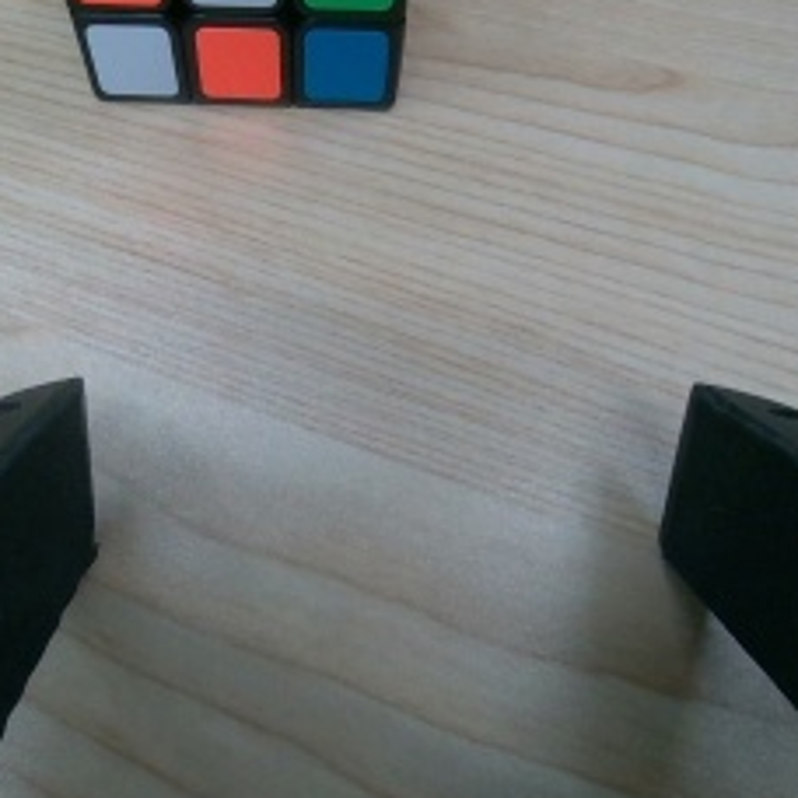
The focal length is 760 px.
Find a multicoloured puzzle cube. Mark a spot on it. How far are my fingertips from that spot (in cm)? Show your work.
Where the fingertips would meet: pixel (363, 439), depth ≈ 11.2 cm
Multicoloured puzzle cube: pixel (281, 40), depth ≈ 12.6 cm
Ahead = object depth − fingertip depth = 12.6 − 11.2 = 1.4 cm
Right of the fingertips ≈ -1.2 cm
Down from the fingertips ≈ -6.6 cm
Distance = √(ahead² + right² + down²) = √(1.4² + (-1.2)² + (-6.6)²) = 6.9 cm
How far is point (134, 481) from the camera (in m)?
0.106
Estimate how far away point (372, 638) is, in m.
0.096
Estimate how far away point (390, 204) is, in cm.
12.9
